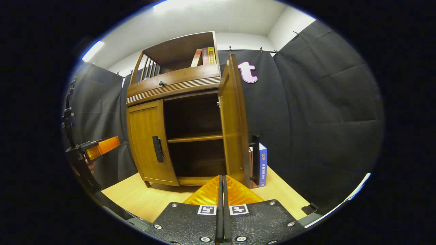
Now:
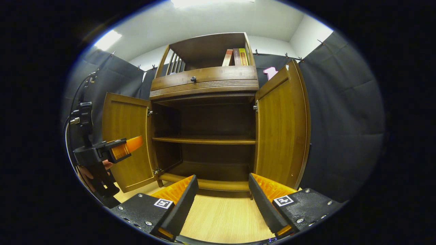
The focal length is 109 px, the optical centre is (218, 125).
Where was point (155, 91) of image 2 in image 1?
[130, 97]
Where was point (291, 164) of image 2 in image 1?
[240, 157]
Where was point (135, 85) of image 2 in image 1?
[116, 91]
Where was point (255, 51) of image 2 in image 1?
[229, 47]
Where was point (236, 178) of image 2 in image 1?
[215, 173]
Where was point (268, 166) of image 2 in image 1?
[232, 159]
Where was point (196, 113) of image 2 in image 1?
[172, 113]
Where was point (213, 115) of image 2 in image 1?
[188, 115]
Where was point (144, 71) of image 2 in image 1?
[123, 77]
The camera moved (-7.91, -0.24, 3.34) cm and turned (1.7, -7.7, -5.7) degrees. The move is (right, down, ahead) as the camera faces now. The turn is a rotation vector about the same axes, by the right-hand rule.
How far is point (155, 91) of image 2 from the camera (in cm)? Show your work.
In image 1: (130, 97)
Lens distortion: too large to triangulate
Estimated depth: about 51.4 cm
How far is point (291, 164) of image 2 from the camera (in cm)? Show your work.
In image 1: (240, 157)
Lens distortion: too large to triangulate
Estimated depth: about 16.9 cm
